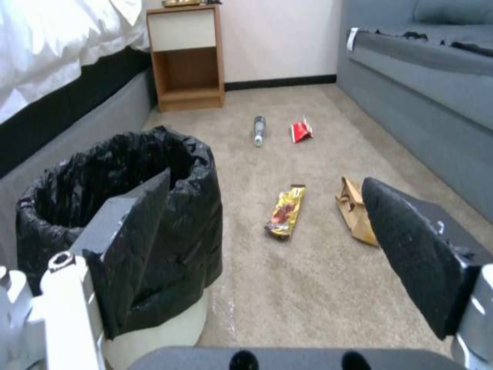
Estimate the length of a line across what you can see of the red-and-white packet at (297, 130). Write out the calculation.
Real size ≈ 9.3 cm
Edges: (290, 133), (310, 126)
Size in the image = √((310 - 290)² + (133 - 126)²) = 21 px
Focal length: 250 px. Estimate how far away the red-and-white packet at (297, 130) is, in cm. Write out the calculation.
Distance from the camera = focal length · real size / size in the image = 250 · 9.3 / 21 = 110.7 cm
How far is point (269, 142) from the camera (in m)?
1.148
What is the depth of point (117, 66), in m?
1.203
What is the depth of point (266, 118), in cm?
136.6
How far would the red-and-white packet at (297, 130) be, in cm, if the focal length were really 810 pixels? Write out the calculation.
Distance from the camera = focal length · real size / size in the image = 810 · 9.3 / 21 = 358.7 cm
